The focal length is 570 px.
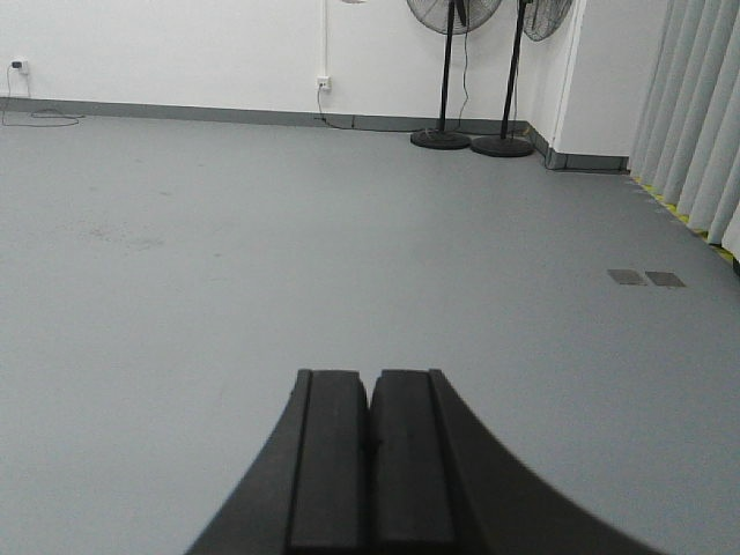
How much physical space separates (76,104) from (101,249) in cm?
217.1

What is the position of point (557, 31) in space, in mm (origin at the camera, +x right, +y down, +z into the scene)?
(1047, -1263, 3203)

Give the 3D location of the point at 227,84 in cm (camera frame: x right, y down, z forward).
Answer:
(-93.4, -114.4, 377.8)

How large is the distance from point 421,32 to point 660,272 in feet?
7.300

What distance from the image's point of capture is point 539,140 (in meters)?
3.460

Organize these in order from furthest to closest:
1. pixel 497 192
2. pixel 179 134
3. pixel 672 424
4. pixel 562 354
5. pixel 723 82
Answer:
pixel 179 134 > pixel 497 192 > pixel 723 82 > pixel 562 354 > pixel 672 424

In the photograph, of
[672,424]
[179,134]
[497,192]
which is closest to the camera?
[672,424]

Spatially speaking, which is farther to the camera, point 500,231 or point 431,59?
point 431,59

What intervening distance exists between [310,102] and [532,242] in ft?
6.823

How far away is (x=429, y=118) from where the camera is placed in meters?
3.822

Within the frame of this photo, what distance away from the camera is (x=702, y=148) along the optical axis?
2367 millimetres

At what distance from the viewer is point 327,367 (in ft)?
5.072

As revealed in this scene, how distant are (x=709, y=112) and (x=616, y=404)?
1.468 metres

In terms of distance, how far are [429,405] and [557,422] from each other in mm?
1400

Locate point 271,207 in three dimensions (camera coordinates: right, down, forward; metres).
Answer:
(-0.445, -0.232, 2.594)

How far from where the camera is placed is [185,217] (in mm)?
2456

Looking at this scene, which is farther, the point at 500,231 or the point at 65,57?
the point at 65,57

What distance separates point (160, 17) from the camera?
3590 millimetres

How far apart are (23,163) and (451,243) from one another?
89.79 inches

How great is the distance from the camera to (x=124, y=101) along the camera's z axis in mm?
3831

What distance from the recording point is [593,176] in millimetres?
3083

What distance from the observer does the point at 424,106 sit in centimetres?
379.2

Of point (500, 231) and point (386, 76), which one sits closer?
point (500, 231)
